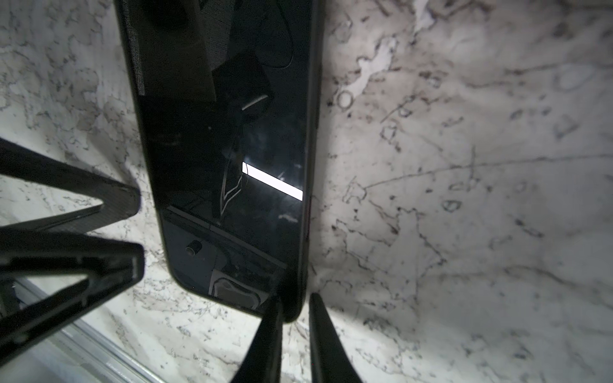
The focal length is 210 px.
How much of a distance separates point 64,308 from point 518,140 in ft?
0.480

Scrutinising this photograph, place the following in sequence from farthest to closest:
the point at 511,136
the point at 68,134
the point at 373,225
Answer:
the point at 68,134 → the point at 373,225 → the point at 511,136

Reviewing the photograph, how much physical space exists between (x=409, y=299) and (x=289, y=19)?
10.3 centimetres

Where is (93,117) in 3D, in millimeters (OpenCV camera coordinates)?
(-107, -33, 112)

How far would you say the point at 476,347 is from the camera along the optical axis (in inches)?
3.25

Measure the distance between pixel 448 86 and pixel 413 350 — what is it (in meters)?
0.098

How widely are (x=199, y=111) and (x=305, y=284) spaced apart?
0.259ft

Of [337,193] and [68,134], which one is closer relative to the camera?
[337,193]

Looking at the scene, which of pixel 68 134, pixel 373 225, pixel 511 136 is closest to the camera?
pixel 511 136

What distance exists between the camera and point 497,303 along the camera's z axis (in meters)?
0.076

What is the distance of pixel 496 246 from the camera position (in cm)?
7.1

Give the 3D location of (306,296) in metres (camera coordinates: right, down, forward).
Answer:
(0.004, 0.050, 0.101)

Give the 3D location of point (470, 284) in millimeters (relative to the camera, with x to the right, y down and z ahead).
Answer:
(62, 34, 77)

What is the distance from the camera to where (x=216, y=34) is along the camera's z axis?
7.1 centimetres

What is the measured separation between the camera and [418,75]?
64 millimetres

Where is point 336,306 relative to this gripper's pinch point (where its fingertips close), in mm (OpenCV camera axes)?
(19, 2, 3)

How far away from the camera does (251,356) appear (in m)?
0.062

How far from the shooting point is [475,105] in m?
0.062

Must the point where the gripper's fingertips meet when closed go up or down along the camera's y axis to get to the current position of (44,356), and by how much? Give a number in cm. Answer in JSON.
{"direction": "down", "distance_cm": 12.8}

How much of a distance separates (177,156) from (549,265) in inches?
5.34

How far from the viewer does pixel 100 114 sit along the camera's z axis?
10.9 cm

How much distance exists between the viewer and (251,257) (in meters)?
0.093

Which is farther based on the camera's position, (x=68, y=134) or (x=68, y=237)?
(x=68, y=134)

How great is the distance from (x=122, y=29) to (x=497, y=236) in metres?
0.147

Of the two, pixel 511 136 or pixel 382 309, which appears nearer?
pixel 511 136

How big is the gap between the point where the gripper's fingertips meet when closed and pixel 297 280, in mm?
14

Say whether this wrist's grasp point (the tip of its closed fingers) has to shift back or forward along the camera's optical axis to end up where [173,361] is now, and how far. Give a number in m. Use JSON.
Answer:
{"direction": "forward", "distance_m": 0.064}
